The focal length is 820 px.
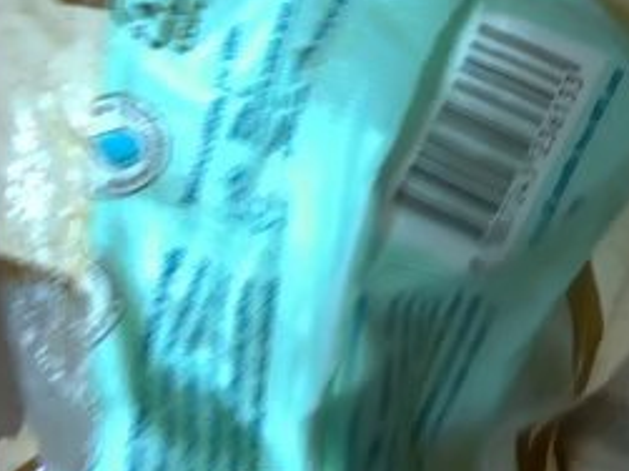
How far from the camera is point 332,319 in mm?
90

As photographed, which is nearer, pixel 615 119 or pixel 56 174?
pixel 615 119

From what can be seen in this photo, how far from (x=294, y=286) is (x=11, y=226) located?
6.9 cm

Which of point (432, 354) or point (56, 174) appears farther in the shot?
point (56, 174)

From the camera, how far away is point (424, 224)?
3.46 inches

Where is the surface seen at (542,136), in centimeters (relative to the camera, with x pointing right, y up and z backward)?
(2.5, 1.1, -8.6)

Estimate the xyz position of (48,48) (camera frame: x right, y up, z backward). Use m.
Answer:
(-0.041, 0.029, -0.135)

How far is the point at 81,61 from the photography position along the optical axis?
0.428 ft

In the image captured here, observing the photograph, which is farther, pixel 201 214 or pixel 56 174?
pixel 56 174

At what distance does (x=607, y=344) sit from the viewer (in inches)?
5.04

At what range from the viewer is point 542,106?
8.5 centimetres

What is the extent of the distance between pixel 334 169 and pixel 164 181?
2.4 cm

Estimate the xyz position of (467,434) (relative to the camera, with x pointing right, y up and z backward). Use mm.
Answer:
(19, -25, -99)

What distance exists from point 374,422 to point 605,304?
0.170 ft

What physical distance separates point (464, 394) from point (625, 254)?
0.04m

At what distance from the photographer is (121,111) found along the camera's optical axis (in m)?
0.10

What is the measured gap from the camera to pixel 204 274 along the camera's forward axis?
100 millimetres

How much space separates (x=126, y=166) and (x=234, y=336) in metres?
0.03

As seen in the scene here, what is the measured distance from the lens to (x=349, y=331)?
0.09 m

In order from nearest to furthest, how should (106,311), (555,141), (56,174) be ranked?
(555,141), (106,311), (56,174)

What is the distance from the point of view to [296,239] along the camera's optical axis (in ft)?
0.30

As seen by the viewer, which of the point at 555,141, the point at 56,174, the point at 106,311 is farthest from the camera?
the point at 56,174
